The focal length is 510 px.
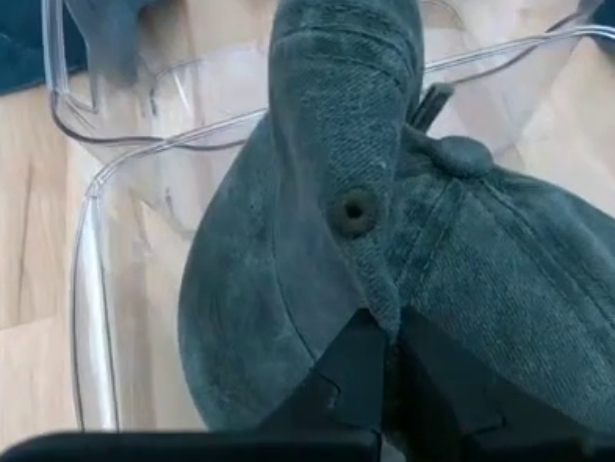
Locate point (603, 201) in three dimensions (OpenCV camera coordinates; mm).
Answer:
(172, -17, 285)

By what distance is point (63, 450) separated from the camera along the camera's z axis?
0.035 meters

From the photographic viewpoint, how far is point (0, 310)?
11.68 inches

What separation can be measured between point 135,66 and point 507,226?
0.312m

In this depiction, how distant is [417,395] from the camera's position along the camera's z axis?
3.06 inches

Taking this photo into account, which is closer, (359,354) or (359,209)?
(359,354)

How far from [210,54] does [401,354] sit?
0.337 metres

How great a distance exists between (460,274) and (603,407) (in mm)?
42

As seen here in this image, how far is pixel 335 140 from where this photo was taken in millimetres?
115

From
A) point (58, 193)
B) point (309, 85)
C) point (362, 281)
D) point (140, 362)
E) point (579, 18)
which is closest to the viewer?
point (362, 281)

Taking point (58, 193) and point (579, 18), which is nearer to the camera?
point (579, 18)

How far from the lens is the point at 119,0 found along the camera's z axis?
34.7cm

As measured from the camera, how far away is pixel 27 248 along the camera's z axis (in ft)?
1.033

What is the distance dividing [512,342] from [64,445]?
103 millimetres

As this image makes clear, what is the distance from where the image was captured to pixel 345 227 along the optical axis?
10.6 centimetres

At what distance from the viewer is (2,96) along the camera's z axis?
38.1 cm

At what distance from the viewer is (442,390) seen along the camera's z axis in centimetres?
6.7

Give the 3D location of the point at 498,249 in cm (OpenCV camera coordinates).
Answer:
(4.7, 0.5, 12.2)

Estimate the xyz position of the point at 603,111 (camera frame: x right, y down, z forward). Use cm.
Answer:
(18.9, -7.6, 31.4)

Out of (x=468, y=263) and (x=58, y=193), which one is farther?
(x=58, y=193)

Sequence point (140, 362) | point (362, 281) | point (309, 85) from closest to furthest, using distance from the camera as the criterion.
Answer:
point (362, 281) → point (309, 85) → point (140, 362)

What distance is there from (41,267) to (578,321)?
0.962ft

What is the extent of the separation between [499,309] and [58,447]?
0.103 m
